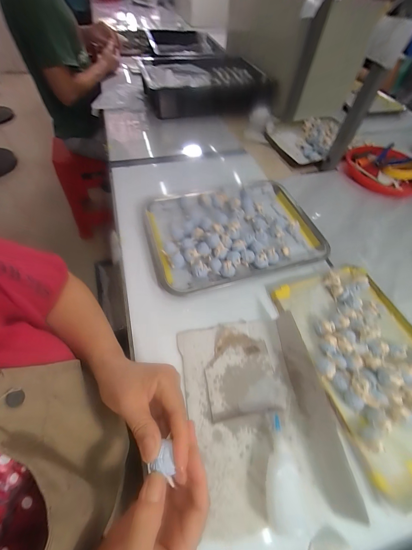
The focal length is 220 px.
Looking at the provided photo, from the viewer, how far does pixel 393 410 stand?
0.302 m

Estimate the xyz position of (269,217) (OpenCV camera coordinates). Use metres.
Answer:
(0.147, -0.131, 0.508)

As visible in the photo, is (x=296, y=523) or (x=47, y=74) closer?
(x=296, y=523)

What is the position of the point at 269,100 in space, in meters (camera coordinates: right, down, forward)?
(0.263, -0.724, 0.921)

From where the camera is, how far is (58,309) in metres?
0.304

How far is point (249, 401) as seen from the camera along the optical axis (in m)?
0.308

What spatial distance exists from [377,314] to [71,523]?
475 mm

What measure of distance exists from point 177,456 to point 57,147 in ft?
4.797

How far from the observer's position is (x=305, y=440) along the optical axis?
287mm

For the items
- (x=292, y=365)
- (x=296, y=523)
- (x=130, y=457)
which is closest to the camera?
(x=296, y=523)

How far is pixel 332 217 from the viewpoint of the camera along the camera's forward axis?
0.541 metres

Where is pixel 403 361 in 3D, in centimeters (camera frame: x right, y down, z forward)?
(30.8, 13.5, 34.5)

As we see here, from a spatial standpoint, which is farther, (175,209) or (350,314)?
(175,209)

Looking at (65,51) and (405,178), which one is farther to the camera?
(65,51)

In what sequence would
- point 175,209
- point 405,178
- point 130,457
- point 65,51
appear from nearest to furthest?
point 130,457 → point 175,209 → point 405,178 → point 65,51

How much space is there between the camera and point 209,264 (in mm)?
419

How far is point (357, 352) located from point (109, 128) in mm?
1118

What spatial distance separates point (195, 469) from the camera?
188mm

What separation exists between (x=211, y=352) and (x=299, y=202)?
16.89 inches

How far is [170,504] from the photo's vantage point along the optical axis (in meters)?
0.196

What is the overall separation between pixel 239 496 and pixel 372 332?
0.947 feet

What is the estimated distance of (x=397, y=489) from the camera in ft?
0.852
